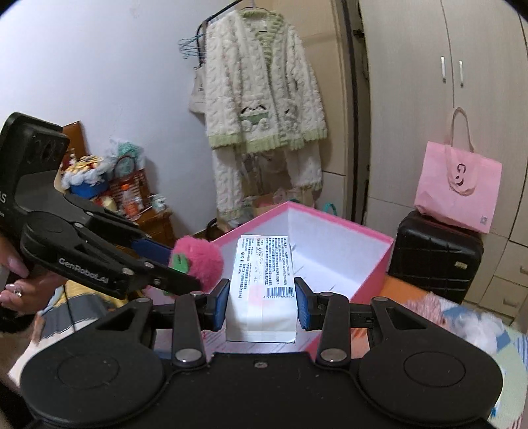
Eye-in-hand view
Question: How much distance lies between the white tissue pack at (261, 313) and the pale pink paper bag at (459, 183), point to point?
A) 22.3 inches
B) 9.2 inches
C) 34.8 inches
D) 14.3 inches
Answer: C

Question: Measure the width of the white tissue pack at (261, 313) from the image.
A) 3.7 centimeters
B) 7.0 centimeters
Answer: A

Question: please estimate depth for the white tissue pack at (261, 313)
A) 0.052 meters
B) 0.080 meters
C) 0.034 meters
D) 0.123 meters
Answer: D

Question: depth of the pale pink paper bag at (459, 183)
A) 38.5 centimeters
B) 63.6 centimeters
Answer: B

